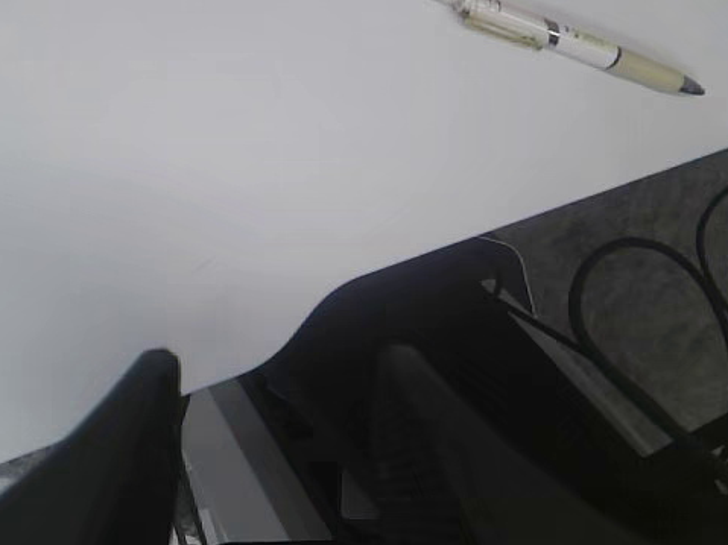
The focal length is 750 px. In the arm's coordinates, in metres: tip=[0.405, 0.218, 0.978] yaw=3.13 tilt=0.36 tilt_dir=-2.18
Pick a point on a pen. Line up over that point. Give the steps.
Pen: pixel (561, 38)
Where the gripper would land: (173, 245)
Offset right in the image ≈ 0.182 m
Offset up in the image ≈ 0.094 m
Image right, in the arm's axes = (cos(yaw), sin(yaw)) = (cos(3.13), sin(3.13)) = (-1.000, 0.012)
Image up, in the arm's axes = (-sin(yaw), cos(yaw)) = (-0.012, -1.000)
Move = offset right × image right + offset up × image up = 0.182 × (-1.000, 0.012) + 0.094 × (-0.012, -1.000) = (-0.183, -0.092) m
Target = tip + move = (0.405, 0.218) + (-0.183, -0.092) = (0.222, 0.126) m
Distance to move = √((-0.183)² + (-0.092)²) = 0.205 m
Already lined up (within 0.02 m)? 0.205 ≥ 0.02, so no
